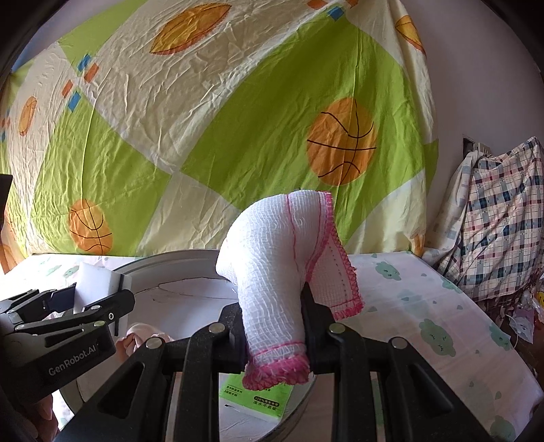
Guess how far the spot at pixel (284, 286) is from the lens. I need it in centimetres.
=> 8.9 centimetres
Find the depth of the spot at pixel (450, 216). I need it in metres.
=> 0.355 metres
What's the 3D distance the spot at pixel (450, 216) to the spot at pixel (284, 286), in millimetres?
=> 487 millimetres
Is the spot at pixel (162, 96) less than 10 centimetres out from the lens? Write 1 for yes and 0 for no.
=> 0
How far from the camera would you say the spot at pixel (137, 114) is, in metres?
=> 0.261 metres
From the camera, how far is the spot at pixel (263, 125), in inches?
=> 12.5 inches
